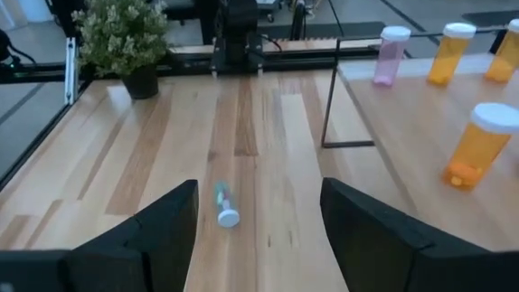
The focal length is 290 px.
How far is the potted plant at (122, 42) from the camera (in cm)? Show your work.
Physical size ≈ 14.9 cm
Endpoints: (82, 44), (165, 40)
Size in pixels = √((165 - 82)² + (44 - 40)²) = 83 px
Depth = focal length × physical size / size in pixels = 290 × 14.9 / 83 = 52.1 cm
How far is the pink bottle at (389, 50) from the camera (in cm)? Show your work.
Physical size ≈ 6.4 cm
Endpoints: (378, 84), (398, 26)
Size in pixels = √((398 - 378)² + (84 - 26)²) = 61 px
Depth = focal length × physical size / size in pixels = 290 × 6.4 / 61 = 30.4 cm
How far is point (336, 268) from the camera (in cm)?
32.8
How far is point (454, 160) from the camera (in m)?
0.218
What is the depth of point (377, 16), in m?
3.248
